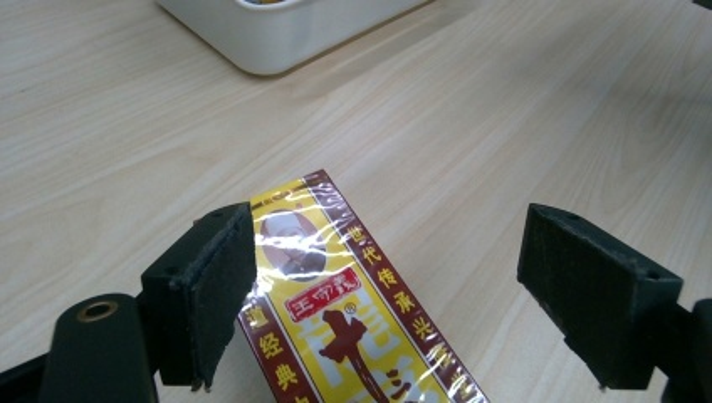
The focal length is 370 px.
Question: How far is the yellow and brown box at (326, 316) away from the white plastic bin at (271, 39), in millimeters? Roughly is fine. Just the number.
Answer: 152

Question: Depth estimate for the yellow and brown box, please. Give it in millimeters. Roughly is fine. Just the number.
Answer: 128

